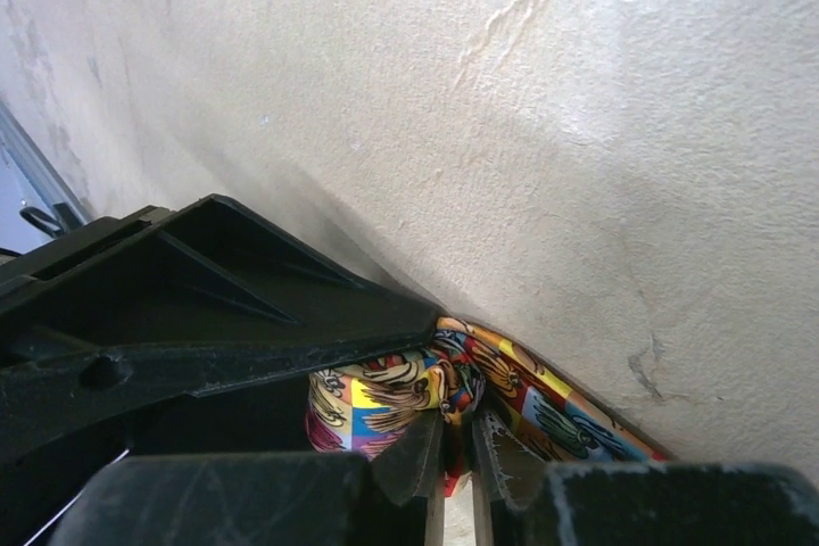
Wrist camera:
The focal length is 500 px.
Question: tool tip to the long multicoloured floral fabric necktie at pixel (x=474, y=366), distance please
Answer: The fingertips are 0.5 inches from the long multicoloured floral fabric necktie at pixel (x=474, y=366).

